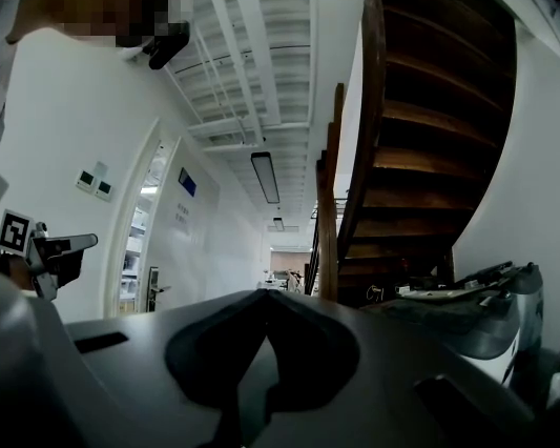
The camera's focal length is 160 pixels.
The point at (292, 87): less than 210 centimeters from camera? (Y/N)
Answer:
Y
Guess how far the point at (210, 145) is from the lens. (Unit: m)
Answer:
Depth: 1.567 meters.
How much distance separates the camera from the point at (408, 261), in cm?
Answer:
It's about 120.7 centimeters away.
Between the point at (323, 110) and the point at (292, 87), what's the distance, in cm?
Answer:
Roughly 32.9 centimeters in a straight line.
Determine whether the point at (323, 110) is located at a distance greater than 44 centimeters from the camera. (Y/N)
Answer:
Y
